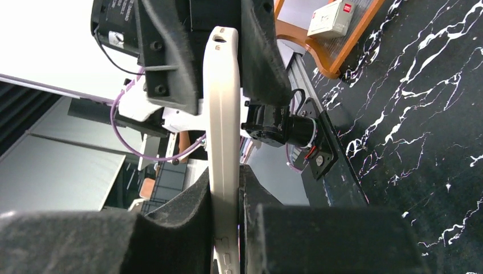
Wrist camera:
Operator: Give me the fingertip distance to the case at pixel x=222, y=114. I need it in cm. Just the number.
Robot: 7.2
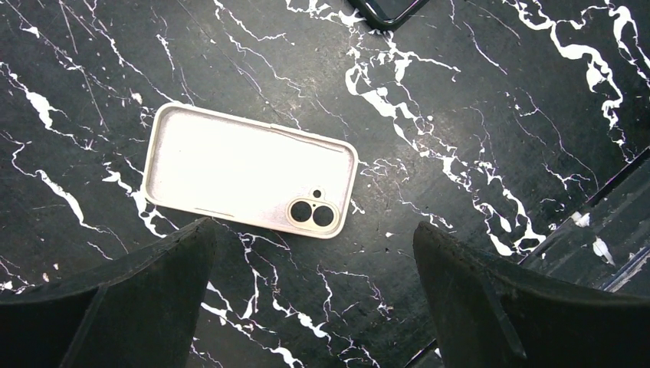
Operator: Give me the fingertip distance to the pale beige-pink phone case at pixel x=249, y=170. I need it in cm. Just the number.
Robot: 12.0
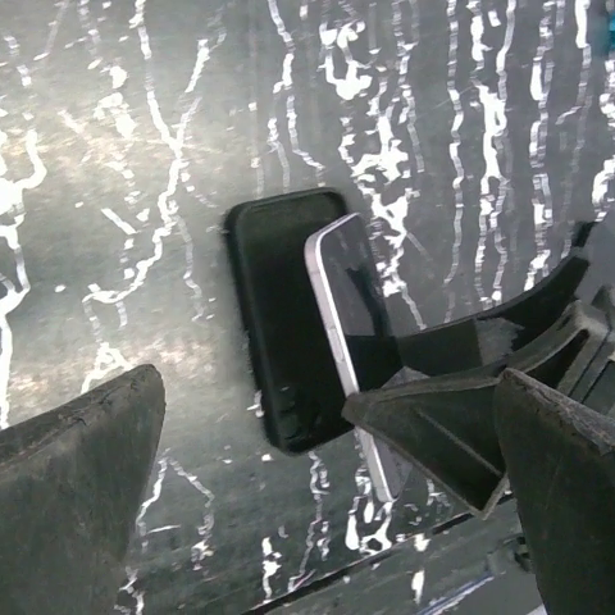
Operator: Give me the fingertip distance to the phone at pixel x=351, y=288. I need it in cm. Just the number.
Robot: 13.2
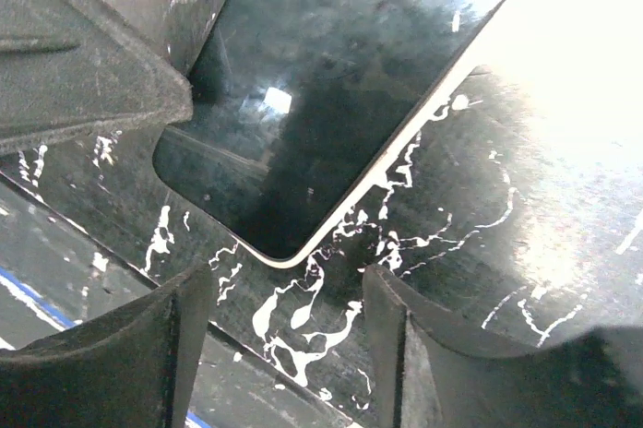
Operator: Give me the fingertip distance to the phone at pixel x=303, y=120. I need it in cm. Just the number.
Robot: 5.8
